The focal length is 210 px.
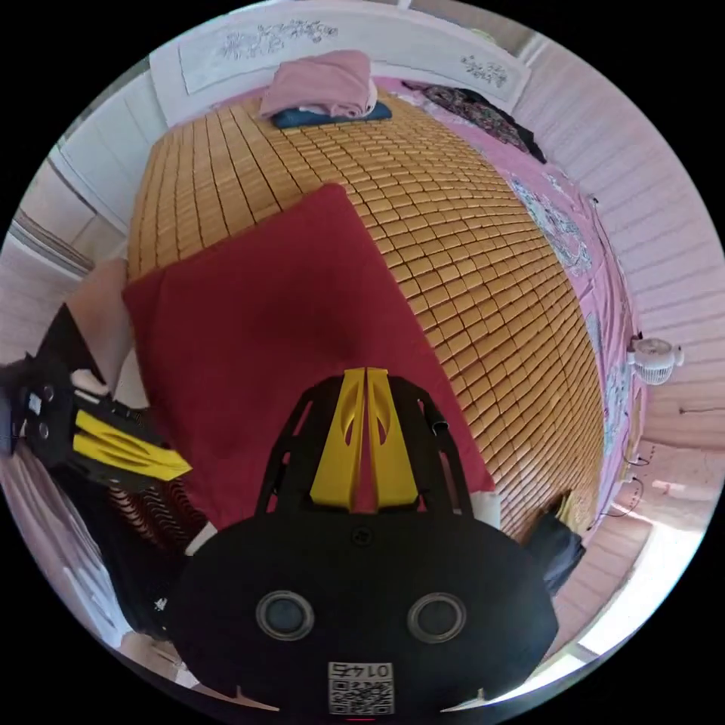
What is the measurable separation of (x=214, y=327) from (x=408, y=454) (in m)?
0.23

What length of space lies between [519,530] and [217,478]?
0.50m

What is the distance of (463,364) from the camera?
0.26 m

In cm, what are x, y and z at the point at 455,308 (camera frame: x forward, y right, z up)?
(26.5, 12.3, 8.3)

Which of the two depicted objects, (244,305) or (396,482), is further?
(244,305)

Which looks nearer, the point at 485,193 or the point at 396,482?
the point at 396,482

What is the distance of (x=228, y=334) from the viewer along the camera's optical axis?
0.20 meters

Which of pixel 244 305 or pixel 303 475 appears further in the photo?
pixel 244 305

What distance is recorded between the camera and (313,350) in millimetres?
217

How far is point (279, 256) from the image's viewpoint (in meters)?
0.21

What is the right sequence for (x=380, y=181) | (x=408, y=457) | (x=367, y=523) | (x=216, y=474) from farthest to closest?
(x=380, y=181) > (x=216, y=474) > (x=408, y=457) > (x=367, y=523)

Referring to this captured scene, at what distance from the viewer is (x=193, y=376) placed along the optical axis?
0.630 ft

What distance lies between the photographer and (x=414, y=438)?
0.08 m

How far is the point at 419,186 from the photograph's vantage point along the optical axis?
0.28m

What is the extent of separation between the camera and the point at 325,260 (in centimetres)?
22.4

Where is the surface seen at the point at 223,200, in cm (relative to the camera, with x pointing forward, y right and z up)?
(21.7, -21.1, 25.5)

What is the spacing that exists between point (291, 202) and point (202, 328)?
20.8cm

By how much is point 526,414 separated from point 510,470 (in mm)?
91

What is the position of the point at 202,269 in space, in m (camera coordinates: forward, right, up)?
(0.197, -0.196, 0.122)

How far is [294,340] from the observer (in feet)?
0.70

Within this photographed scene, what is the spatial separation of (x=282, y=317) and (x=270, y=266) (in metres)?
0.07

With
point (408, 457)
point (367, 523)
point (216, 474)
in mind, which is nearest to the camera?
point (367, 523)

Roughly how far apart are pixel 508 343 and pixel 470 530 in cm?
31.4
